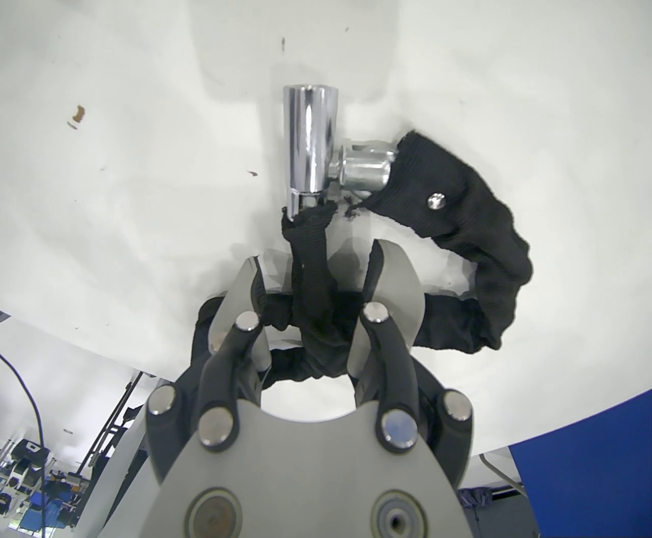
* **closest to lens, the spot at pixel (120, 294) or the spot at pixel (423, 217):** the spot at pixel (423, 217)
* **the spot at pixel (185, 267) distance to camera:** 14 cm
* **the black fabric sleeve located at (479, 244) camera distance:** 10 cm
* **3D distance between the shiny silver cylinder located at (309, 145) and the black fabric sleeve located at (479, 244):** 8 cm
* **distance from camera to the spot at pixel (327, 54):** 8 cm
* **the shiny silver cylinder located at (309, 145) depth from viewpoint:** 9 cm
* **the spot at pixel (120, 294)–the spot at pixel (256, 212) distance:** 12 cm
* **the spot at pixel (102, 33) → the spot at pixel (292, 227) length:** 10 cm
